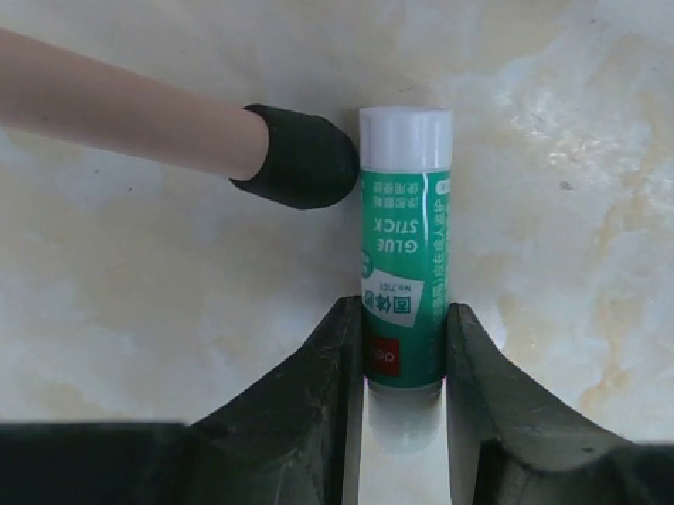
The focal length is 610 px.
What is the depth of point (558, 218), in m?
0.146
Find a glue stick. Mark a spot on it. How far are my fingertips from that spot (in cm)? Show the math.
Where the fingertips would meet: pixel (403, 320), depth ≈ 14.9 cm
Glue stick: pixel (404, 130), depth ≈ 12.4 cm
Forward = object depth - fingertip depth = 12.4 - 14.9 = -2.5 cm
Right of the fingertips ≈ 0.0 cm
Down from the fingertips ≈ -4.2 cm
Total distance = √(forward² + right² + down²) = √((-2.5)² + 0.0² + (-4.2)²) = 4.9 cm
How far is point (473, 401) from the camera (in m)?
0.090
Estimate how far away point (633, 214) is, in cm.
14.5
